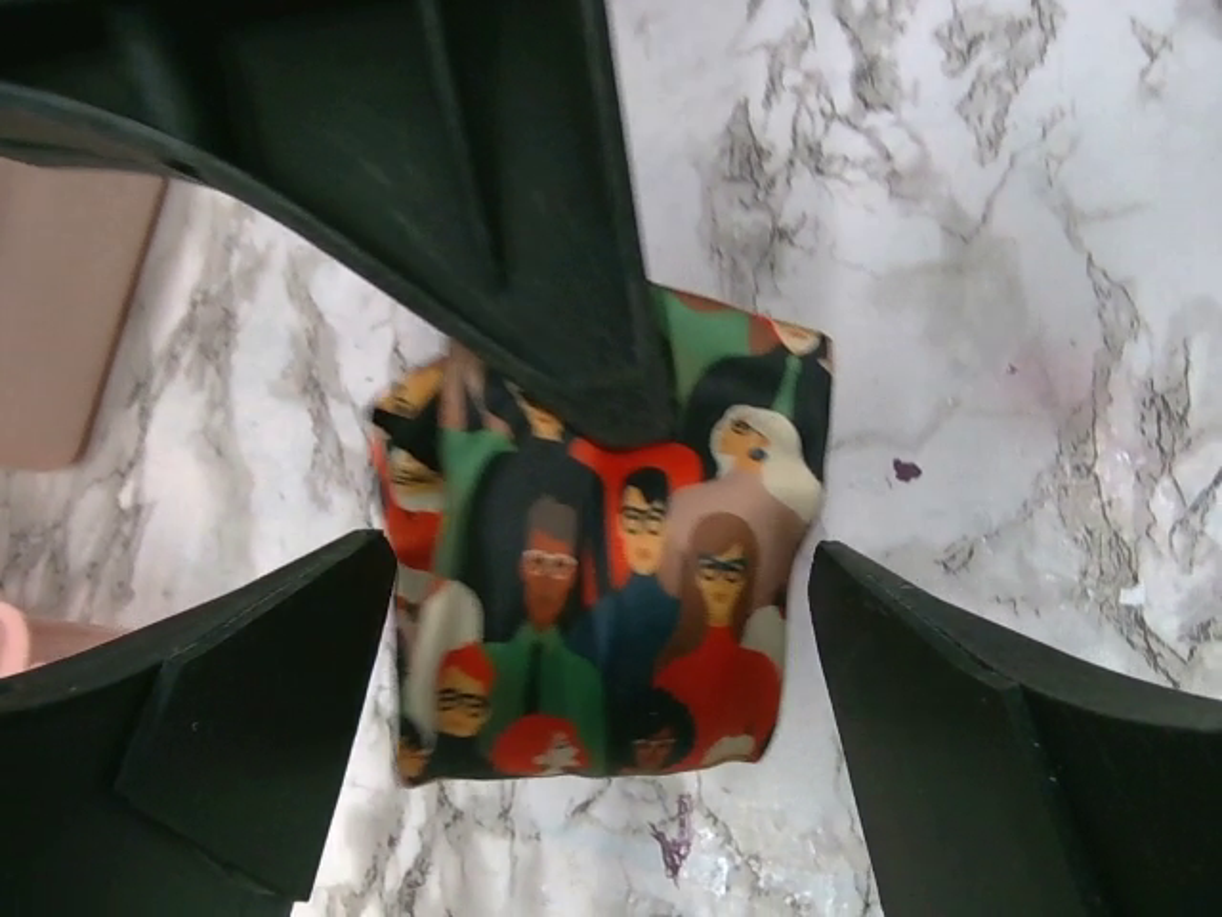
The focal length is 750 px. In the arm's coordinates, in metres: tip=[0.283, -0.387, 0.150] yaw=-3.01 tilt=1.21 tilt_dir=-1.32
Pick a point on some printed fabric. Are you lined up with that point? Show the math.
Printed fabric: pixel (592, 593)
Going straight down, the gripper lands at: (584, 561)
Gap right in the image ≈ 0.014 m
Gap up in the image ≈ -0.012 m
Image right, in the arm's axes = (cos(yaw), sin(yaw)) = (cos(-3.01), sin(-3.01)) = (-0.991, -0.131)
Image up, in the arm's axes = (-sin(yaw), cos(yaw)) = (0.131, -0.991)
Move = gap right · image right + gap up · image up = 0.014 · (-0.991, -0.131) + (-0.012) · (0.131, -0.991) = (-0.015, 0.010) m
Goal = tip + move = (0.283, -0.387) + (-0.015, 0.010) = (0.268, -0.377) m
Length of the move = √((-0.015)² + 0.010²) = 0.018 m
Lined up (within 0.02 m)? 0.018 < 0.02, so yes
